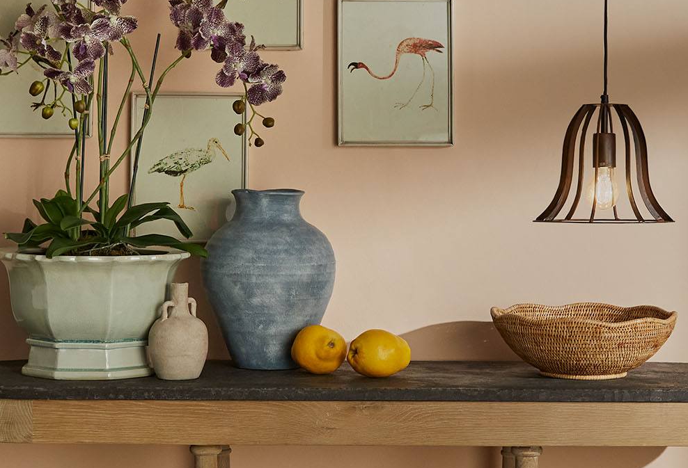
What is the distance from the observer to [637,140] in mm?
2370

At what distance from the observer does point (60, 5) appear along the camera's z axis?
7.80 feet

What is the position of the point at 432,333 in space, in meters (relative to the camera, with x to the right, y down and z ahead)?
(0.19, 0.21, 2.64)

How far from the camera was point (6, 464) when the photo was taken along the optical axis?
267cm

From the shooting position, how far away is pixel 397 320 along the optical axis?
2.63 metres

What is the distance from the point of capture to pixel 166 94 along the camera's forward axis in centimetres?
258

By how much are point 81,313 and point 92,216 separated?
347 millimetres

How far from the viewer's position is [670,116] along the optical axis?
8.54 feet

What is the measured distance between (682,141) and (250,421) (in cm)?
112

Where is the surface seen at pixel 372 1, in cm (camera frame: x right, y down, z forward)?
(6, -50, 257)

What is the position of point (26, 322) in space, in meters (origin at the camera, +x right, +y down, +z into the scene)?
(-0.62, 0.17, 2.37)

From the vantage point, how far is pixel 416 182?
261cm

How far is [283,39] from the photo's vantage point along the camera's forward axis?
8.48ft

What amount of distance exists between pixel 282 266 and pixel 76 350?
0.42m

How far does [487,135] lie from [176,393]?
88 cm

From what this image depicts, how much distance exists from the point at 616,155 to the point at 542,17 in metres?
0.36

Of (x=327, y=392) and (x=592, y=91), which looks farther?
(x=592, y=91)

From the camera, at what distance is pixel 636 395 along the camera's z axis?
7.22 ft

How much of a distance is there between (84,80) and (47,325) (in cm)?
48

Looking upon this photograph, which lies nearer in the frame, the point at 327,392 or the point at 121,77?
the point at 327,392
